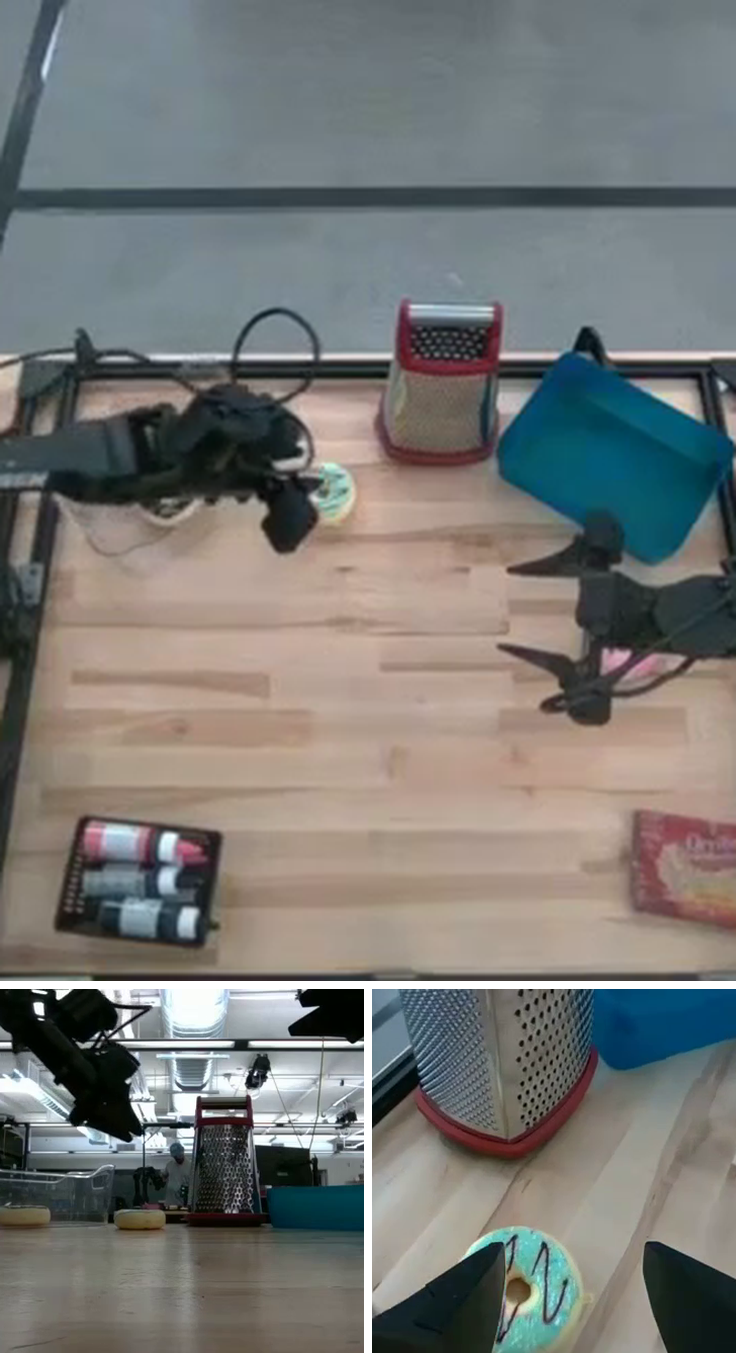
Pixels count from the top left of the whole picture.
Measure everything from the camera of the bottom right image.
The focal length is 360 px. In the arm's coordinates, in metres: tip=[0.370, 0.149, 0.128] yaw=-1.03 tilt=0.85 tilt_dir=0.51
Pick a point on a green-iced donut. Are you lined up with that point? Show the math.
Green-iced donut: pixel (528, 1291)
Going straight down, the gripper lands at: (557, 1317)
Gap right in the image ≈ -0.018 m
Gap up in the image ≈ 0.017 m
Image right, in the arm's axes = (cos(yaw), sin(yaw)) = (cos(-1.03), sin(-1.03)) = (0.515, -0.857)
Image up, in the arm's axes = (-sin(yaw), cos(yaw)) = (0.857, 0.515)
Move = gap right × image right + gap up × image up = -0.018 × (0.515, -0.857) + 0.017 × (0.857, 0.515) = (0.005, 0.024) m
New position = tip + move = (0.370, 0.149) + (0.005, 0.024) = (0.375, 0.173) m
Length of the move = √(0.005² + 0.024²) = 0.025 m
Lined up (within 0.02 m)? 0.025 ≥ 0.02, so no
